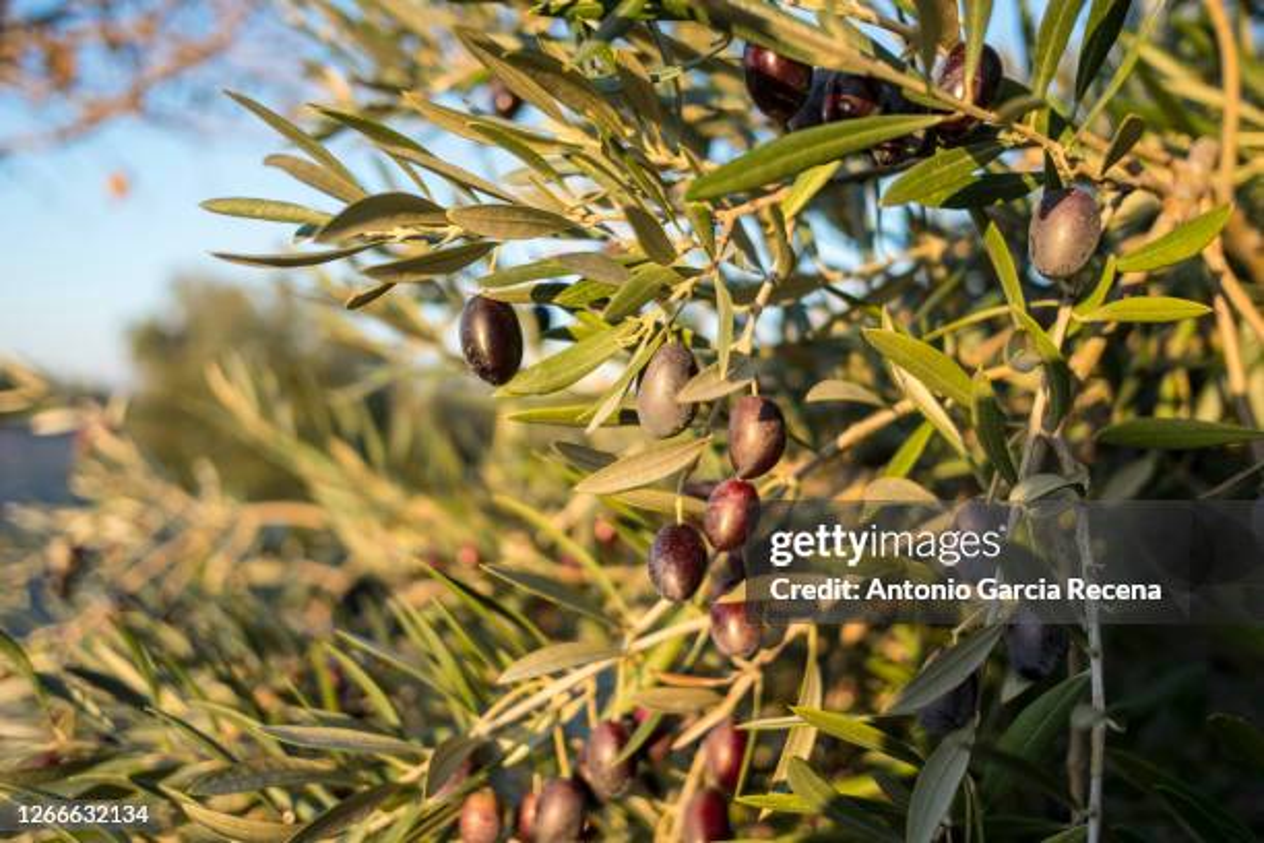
The reddish-brown ripening olive at (977, 89) is approximately 13mm in width.
In the comparison between the cluster of olives at (610, 784) and the narrow green leaf at (804, 153), the closer to the camera is the narrow green leaf.
The larger object between the narrow green leaf at (804, 153) and the cluster of olives at (610, 784) turns out to be the cluster of olives.
